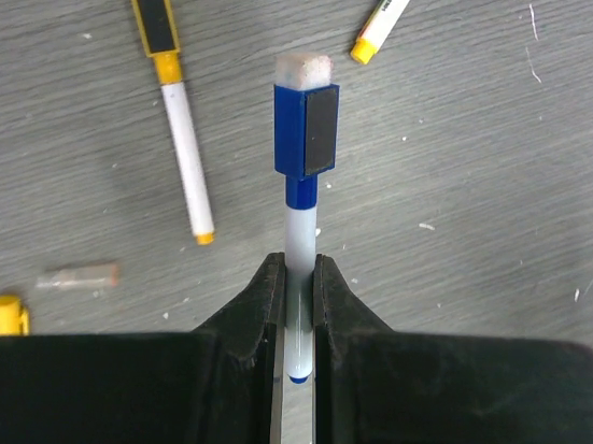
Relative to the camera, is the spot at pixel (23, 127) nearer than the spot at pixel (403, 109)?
Yes
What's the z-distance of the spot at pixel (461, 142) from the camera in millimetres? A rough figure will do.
216 millimeters
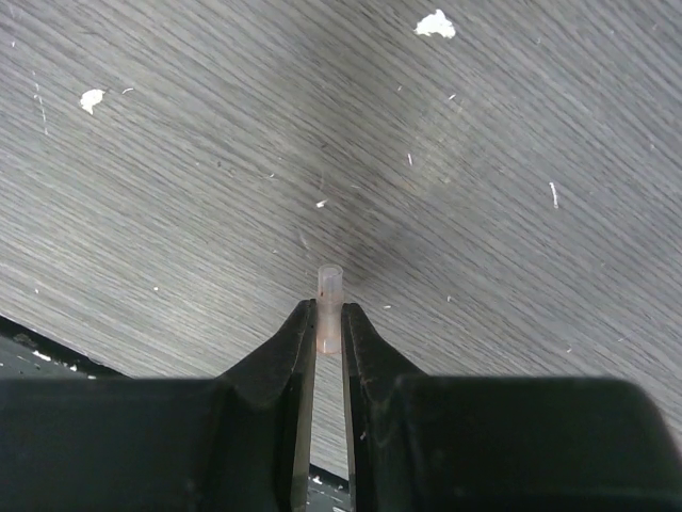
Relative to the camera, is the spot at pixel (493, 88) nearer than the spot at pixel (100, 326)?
Yes
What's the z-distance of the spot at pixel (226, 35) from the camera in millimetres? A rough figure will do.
119 millimeters
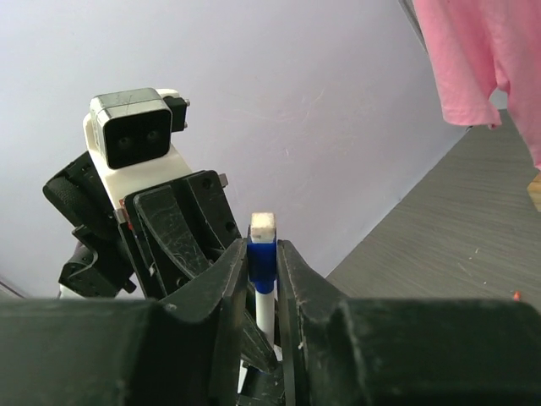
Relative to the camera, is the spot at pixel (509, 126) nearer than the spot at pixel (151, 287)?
No
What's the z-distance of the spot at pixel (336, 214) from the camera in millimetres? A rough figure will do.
796 millimeters
